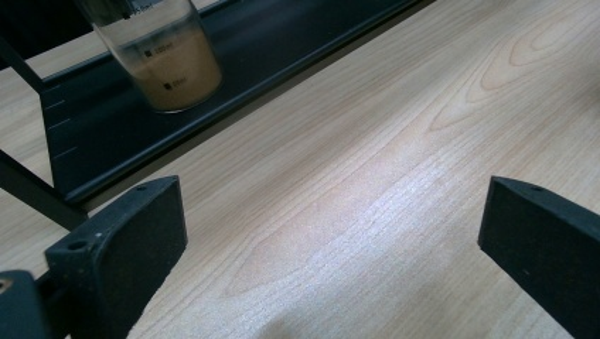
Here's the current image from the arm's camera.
What's the distance between point (204, 322) and point (405, 139)?
[A] 11.8 centimetres
[B] 6.2 centimetres
[A] 11.8 centimetres

What's the distance between point (120, 192) and point (102, 99)?
[A] 9.2 centimetres
[B] 4.4 centimetres
[A] 9.2 centimetres

What's the distance between point (463, 269) and point (537, 112)?
[A] 9.4 centimetres
[B] 20.6 centimetres
[A] 9.4 centimetres

So how far away from us is point (371, 130) in this picture?
[A] 15.8 centimetres
[B] 7.6 centimetres
[C] 32.7 centimetres
[A] 15.8 centimetres

please estimate depth for point (120, 192)
[A] 16.0 centimetres
[B] 9.2 centimetres
[A] 16.0 centimetres

